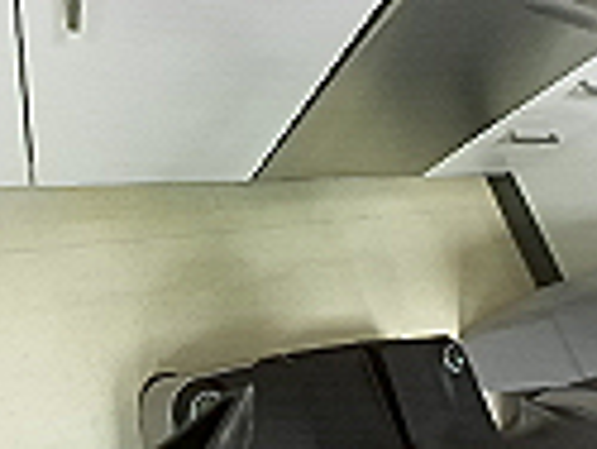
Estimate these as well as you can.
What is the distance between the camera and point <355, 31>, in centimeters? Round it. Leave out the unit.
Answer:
69
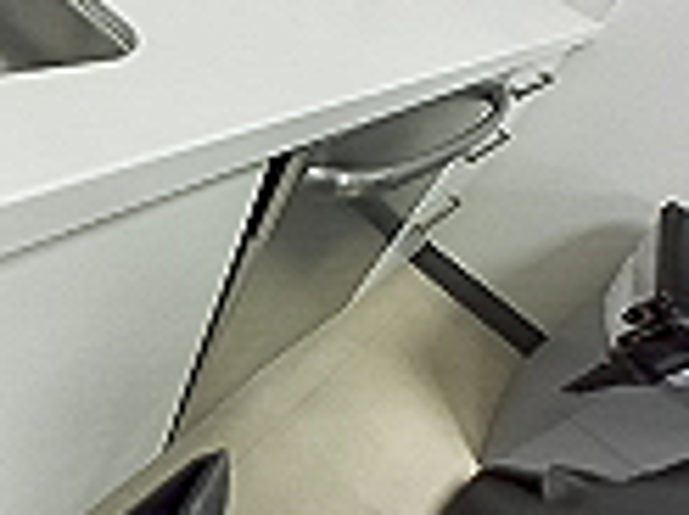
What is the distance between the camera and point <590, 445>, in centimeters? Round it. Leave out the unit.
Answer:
108
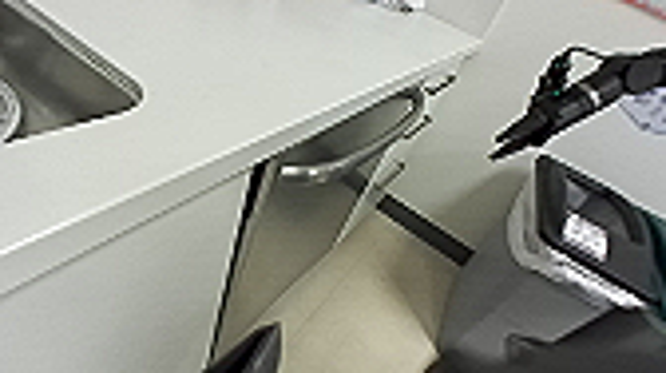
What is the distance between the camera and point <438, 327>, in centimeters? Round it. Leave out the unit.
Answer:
138
